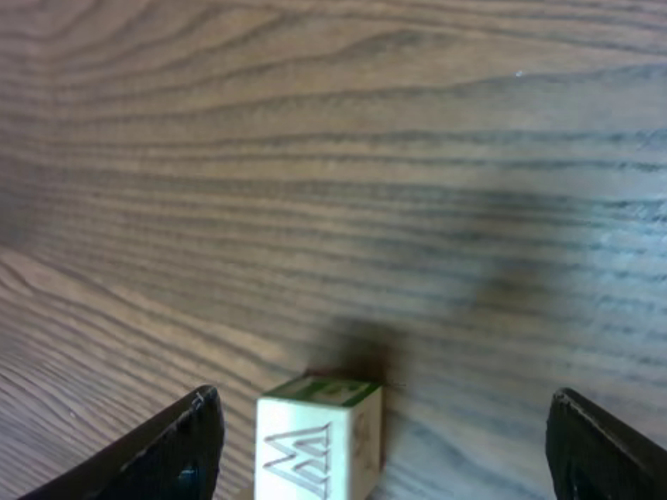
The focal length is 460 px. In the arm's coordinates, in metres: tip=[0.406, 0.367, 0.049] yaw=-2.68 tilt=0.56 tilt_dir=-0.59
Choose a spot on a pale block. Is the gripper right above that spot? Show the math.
Pale block: pixel (319, 413)
Going straight down, the gripper lands at: (432, 361)
Offset right in the image: about -0.025 m
Offset up in the image: about -0.011 m
Image right, in the arm's axes = (cos(yaw), sin(yaw)) = (cos(-2.68), sin(-2.68)) = (-0.895, -0.445)
Image up, in the arm's axes = (-sin(yaw), cos(yaw)) = (0.445, -0.895)
Move = offset right * image right + offset up * image up = -0.025 * (-0.895, -0.445) + (-0.011) * (0.445, -0.895) = (0.017, 0.021) m
Goal = tip + move = (0.406, 0.367) + (0.017, 0.021) = (0.423, 0.388) m
Distance to move = sqrt(0.017^2 + 0.021^2) = 0.027 m
Lined up (within 0.02 m)? 0.027 >= 0.02, so no
